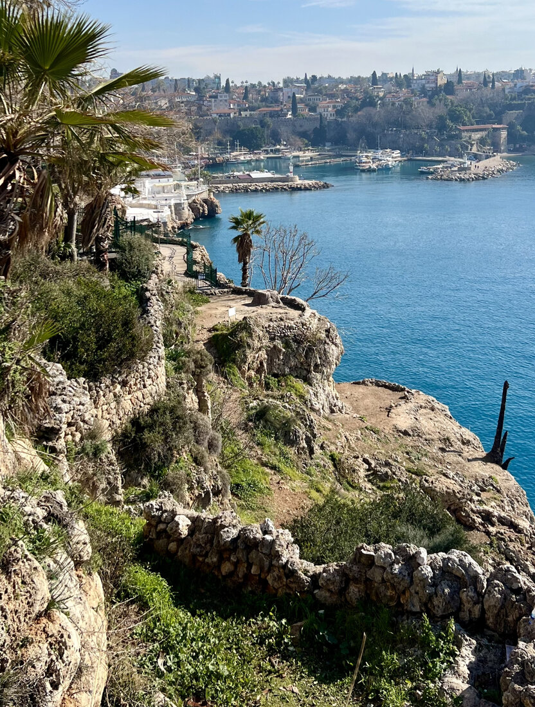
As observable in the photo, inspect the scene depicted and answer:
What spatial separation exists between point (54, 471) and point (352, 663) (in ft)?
13.5

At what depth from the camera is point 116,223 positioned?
25.4 m

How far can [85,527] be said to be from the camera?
24.4ft

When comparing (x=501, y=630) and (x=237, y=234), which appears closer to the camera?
(x=501, y=630)

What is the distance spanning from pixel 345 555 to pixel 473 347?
35.2m

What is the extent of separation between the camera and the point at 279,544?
887cm

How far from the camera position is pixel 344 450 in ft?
73.7

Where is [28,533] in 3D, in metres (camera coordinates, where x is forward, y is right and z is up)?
(5.85, -2.12, -1.60)

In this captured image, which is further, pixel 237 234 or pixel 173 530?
pixel 237 234

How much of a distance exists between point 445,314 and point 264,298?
1055 inches

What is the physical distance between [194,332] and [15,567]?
655 inches

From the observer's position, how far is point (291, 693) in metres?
7.14

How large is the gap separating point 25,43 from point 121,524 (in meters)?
6.34

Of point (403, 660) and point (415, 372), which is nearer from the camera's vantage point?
point (403, 660)

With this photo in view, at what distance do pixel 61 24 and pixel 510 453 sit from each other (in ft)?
94.1

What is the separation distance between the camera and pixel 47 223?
29.4 ft

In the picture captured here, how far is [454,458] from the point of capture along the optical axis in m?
26.0

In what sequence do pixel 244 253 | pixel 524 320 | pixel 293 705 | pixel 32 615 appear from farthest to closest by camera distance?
1. pixel 524 320
2. pixel 244 253
3. pixel 293 705
4. pixel 32 615

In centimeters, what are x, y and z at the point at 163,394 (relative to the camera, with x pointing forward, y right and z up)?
(1348, -214, -84)

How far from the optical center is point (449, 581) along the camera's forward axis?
8315 mm

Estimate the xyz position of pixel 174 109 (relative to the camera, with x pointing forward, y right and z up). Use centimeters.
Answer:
(2165, -307, 808)

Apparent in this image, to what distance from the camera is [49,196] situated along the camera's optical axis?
8769 millimetres

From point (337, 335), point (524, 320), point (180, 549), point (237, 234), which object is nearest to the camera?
point (180, 549)
